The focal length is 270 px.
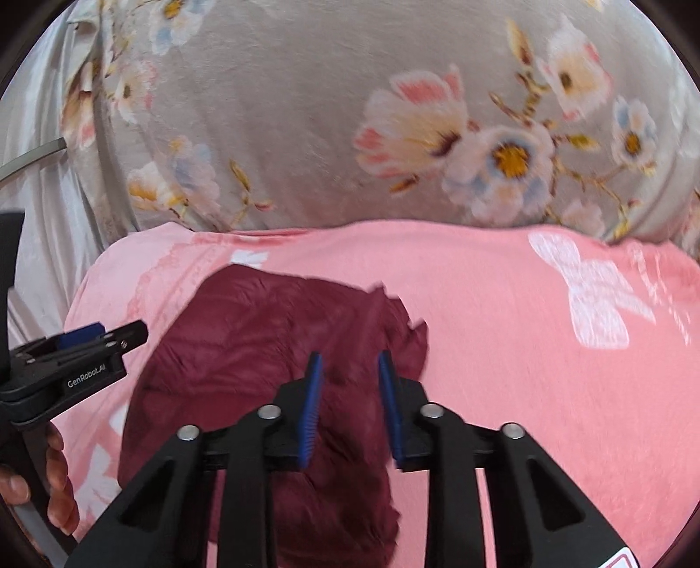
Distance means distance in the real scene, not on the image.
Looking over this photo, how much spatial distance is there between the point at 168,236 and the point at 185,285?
0.176 meters

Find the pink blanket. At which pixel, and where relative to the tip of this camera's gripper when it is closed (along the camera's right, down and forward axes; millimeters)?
[525, 328], offset (203, 5, 141)

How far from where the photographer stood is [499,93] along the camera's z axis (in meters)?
0.270

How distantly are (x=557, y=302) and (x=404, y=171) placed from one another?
11.91 inches

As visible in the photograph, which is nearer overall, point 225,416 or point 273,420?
point 273,420

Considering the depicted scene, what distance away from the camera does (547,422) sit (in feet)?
0.592

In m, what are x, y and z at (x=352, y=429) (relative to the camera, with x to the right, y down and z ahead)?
(0.000, 0.087, 0.156)

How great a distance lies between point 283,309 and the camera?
248 mm

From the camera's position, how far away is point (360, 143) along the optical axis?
0.361 metres

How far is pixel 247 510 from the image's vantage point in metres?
0.040

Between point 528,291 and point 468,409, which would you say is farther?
point 528,291

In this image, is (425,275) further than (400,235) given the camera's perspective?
No

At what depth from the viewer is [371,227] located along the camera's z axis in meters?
0.470

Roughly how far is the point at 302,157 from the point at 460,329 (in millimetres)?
342

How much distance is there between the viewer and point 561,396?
0.196 meters

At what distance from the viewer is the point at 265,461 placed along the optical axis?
0.059 m

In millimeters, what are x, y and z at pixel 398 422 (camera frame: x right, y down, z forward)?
(14, 39, 74)

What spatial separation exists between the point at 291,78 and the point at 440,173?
27.5cm

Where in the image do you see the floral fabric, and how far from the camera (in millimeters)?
(306, 109), 325 millimeters
